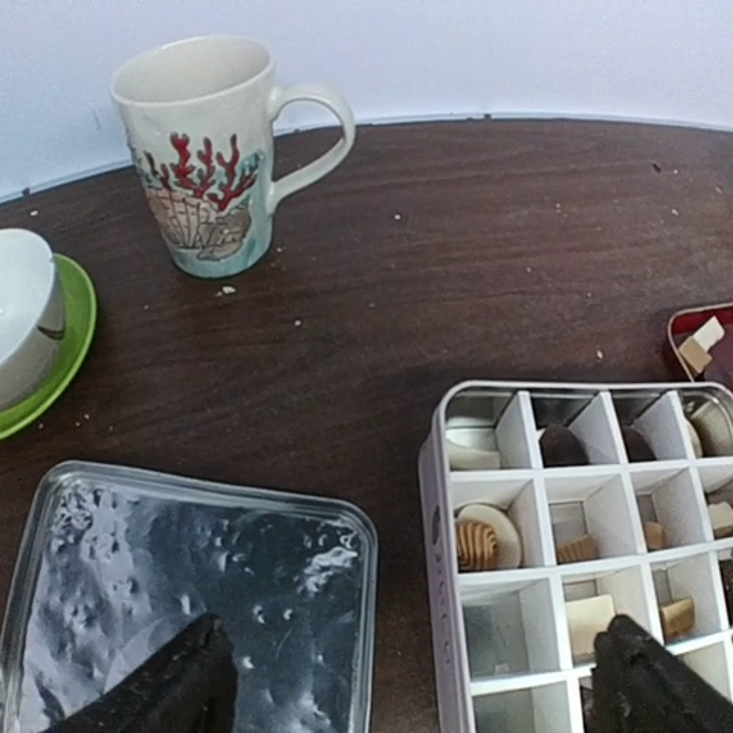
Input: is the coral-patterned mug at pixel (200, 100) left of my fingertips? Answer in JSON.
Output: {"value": true}
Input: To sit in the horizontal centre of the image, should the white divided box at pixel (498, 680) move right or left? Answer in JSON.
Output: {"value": "left"}
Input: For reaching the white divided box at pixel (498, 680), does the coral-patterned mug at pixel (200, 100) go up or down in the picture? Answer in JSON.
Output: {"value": "down"}
